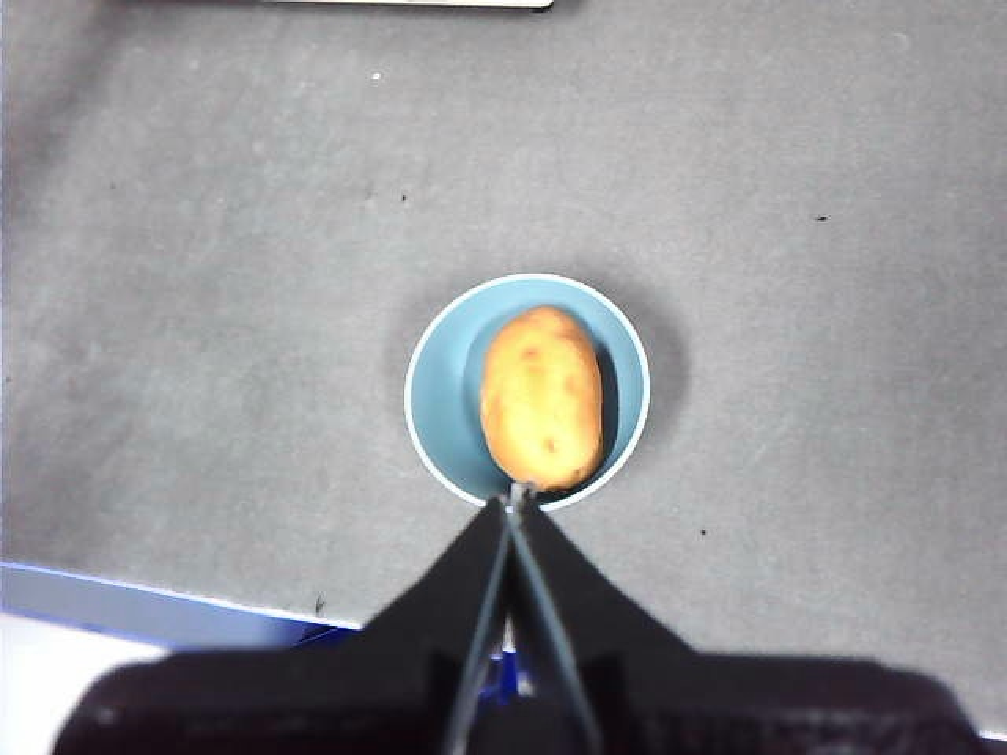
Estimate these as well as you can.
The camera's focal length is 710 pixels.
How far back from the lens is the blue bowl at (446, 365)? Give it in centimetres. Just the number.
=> 37.3
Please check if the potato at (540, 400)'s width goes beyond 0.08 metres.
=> no
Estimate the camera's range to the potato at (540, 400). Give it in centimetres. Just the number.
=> 33.4
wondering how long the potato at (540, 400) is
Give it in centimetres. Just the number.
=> 9.0
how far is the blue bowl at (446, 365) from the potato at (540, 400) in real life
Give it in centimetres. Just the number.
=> 6.5
